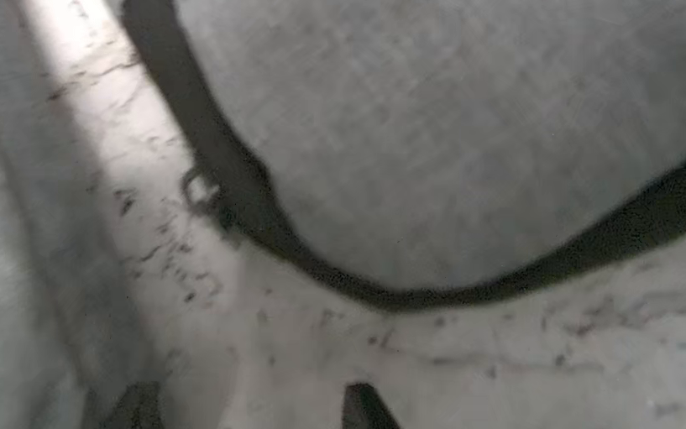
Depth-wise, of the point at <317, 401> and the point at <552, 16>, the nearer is the point at <552, 16>.
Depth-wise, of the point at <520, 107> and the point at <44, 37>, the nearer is the point at <520, 107>.
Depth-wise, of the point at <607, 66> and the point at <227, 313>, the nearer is the point at <607, 66>.
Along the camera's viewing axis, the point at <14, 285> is 10.3 cm out.
